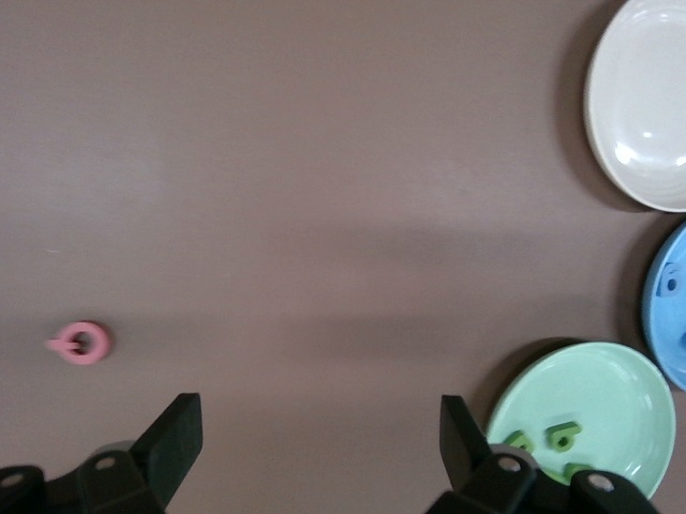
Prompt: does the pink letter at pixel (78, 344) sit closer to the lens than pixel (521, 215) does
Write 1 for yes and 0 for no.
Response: 1

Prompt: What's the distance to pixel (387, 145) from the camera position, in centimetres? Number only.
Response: 34.0

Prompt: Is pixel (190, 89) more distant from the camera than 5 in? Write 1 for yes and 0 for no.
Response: 1

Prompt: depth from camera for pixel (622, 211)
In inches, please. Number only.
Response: 15.3

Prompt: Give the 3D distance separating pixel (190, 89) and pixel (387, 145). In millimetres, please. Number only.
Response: 157

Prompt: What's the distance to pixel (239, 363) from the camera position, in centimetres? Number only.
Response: 33.7

